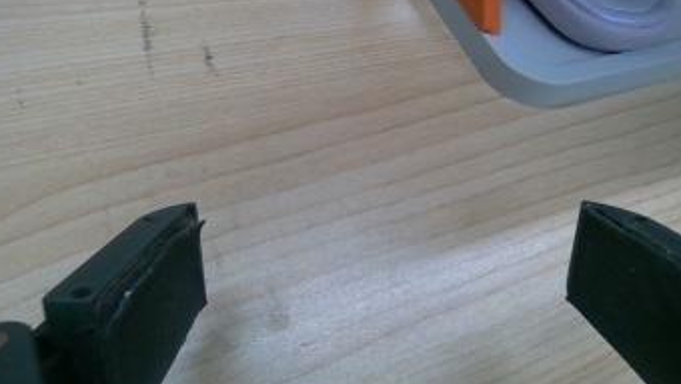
Roughly how far is pixel (233,303) from pixel (3,141) in the actual scene?
A. 0.043 m
B. 0.092 m
B. 0.092 m

At what distance from the camera does pixel (505,311) appear?
A. 0.185 m
B. 0.123 m
B. 0.123 m

what depth is pixel (233,303) at
A. 0.117 m
B. 0.252 m
A. 0.117 m

Pixel (159,175) closer than 0.07 m to the lens?
A. No
B. Yes
A. No

What depth would a depth sensor at the camera report for pixel (3,141)?
A. 0.610 m
B. 0.286 m
C. 0.134 m
D. 0.063 m
C. 0.134 m

Measure pixel (505,311) to pixel (159,175), straight line.
A. 0.183 m
B. 0.301 m
C. 0.496 m
D. 0.111 m
D. 0.111 m

